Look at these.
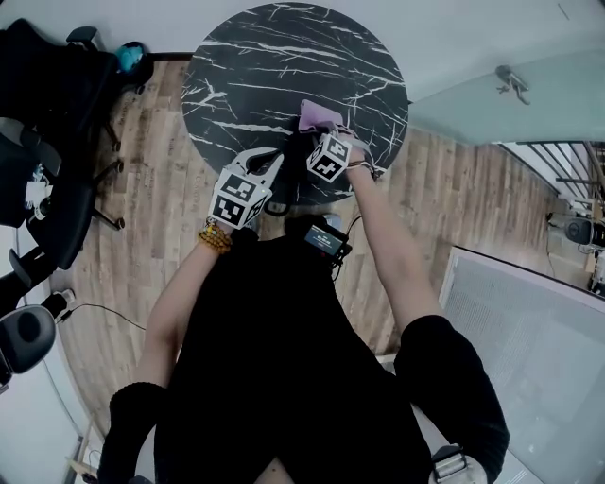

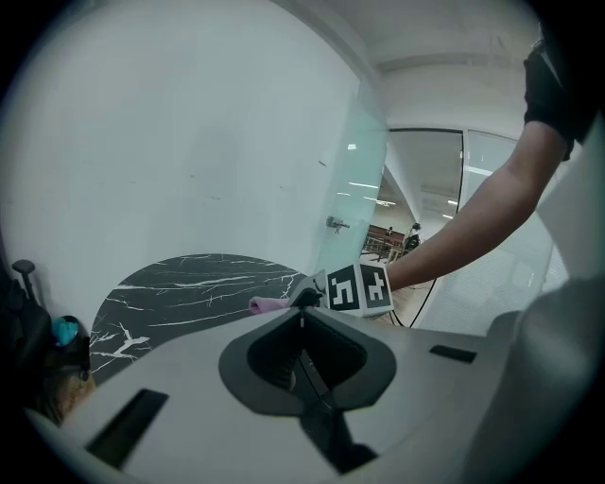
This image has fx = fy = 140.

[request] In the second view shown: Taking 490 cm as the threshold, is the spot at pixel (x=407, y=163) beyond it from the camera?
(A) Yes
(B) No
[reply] (B)
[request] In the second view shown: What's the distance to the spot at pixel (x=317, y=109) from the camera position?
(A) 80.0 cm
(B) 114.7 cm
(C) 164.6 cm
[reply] (A)
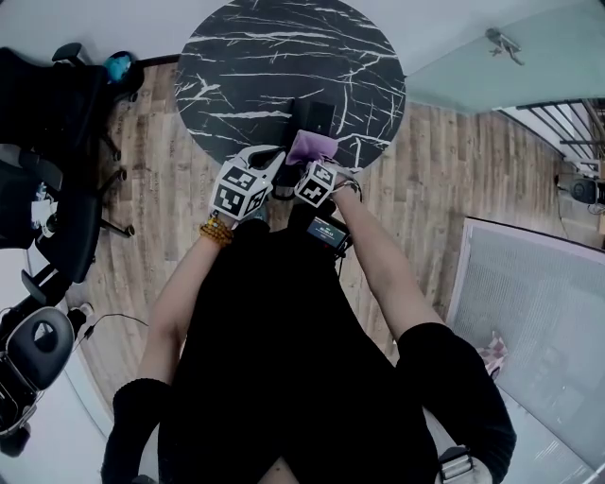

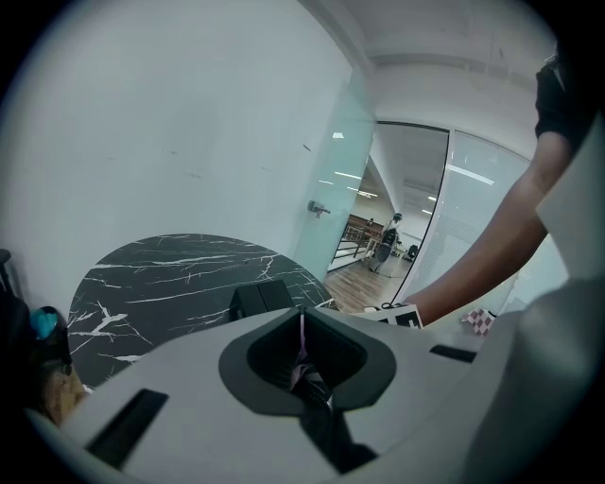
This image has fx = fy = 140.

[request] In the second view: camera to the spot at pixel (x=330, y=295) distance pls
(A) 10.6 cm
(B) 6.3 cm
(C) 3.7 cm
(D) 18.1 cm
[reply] (D)
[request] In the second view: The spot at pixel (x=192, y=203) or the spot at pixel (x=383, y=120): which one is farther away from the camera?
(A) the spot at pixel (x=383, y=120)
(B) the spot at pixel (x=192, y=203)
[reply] (A)
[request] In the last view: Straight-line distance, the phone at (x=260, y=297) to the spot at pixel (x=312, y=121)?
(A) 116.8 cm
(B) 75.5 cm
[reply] (A)
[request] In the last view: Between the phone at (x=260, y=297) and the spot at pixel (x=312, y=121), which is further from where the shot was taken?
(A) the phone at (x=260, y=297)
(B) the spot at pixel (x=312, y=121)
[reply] (B)
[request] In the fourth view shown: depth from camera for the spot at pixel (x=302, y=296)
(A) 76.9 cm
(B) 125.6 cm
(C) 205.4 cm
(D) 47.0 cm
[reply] (D)
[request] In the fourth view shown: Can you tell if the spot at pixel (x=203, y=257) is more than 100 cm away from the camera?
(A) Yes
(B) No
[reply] (B)
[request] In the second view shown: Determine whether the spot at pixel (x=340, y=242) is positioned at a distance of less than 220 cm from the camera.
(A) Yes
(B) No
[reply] (A)
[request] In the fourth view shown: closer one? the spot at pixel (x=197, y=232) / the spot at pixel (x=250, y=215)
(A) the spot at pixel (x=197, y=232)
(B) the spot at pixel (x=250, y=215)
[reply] (A)
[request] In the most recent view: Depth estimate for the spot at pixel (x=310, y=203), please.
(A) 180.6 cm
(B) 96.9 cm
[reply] (B)
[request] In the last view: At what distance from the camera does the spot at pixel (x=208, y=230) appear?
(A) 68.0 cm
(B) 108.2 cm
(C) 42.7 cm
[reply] (A)
